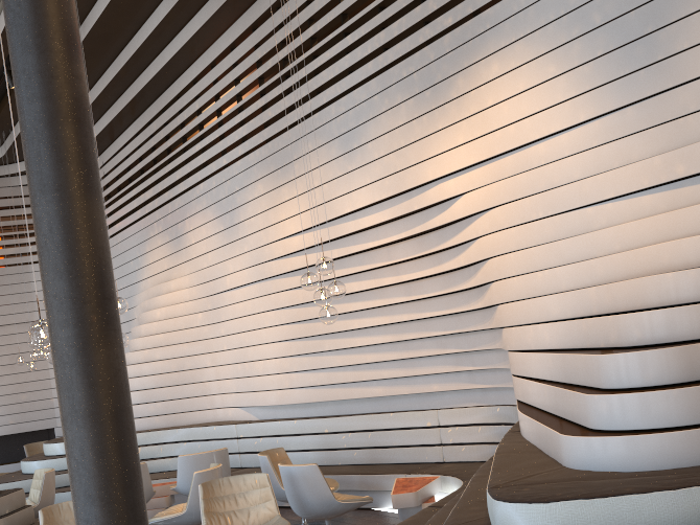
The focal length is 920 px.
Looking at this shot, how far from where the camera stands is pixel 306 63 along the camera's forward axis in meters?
9.49

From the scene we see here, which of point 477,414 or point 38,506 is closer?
point 477,414

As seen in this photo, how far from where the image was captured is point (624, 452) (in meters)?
4.23

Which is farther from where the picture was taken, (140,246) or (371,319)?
(140,246)

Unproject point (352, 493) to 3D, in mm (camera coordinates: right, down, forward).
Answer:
(32, 2326, 9179)

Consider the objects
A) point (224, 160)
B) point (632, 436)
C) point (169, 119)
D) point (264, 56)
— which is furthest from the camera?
point (169, 119)

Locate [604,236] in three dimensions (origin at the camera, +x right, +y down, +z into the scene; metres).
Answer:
(1.60, -0.15, 6.03)

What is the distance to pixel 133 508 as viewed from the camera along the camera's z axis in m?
4.54

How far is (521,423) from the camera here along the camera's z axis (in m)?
5.95

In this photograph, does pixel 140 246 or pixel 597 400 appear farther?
pixel 140 246

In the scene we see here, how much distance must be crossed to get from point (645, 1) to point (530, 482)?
314 cm

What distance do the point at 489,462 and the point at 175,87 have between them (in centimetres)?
775

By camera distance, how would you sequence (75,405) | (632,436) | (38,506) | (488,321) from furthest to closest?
1. (38,506)
2. (488,321)
3. (75,405)
4. (632,436)

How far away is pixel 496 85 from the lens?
6.96 meters

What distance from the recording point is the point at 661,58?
5.76m

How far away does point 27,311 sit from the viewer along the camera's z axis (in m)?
16.3

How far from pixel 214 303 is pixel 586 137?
249 inches

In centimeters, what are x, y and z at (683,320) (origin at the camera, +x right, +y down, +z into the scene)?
(163, 29, 468)

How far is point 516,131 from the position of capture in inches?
269

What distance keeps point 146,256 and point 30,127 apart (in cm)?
900

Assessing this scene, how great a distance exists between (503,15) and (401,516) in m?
4.00

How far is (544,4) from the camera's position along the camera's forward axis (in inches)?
257

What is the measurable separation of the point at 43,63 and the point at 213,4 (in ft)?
18.9
